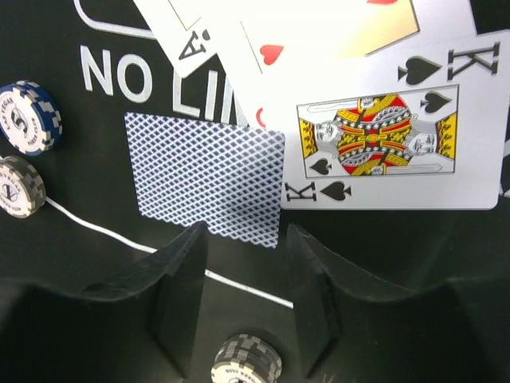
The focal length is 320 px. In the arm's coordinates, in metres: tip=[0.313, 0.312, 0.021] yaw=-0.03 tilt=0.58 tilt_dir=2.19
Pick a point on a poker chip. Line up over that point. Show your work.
Poker chip: pixel (21, 185)
Spot straight below the gripper: (257, 217)
Offset right in the picture ≈ -0.153 m
Offset up in the picture ≈ 0.000 m
Picture right, in the arm's axes = (cos(yaw), sin(yaw)) = (cos(-0.03), sin(-0.03)) = (1.000, -0.030)
Picture up, in the arm's axes = (-sin(yaw), cos(yaw)) = (0.030, 1.000)
Move = offset right × picture right + offset up × picture up = -0.153 × (1.000, -0.030) + 0.000 × (0.030, 1.000) = (-0.153, 0.005) m
Goal = tip + move = (0.313, 0.312) + (-0.153, 0.005) = (0.160, 0.317) m
Distance to move = √((-0.153)² + 0.005²) = 0.153 m
Lined up to begin with (within 0.02 m)? 0.153 ≥ 0.02, so no
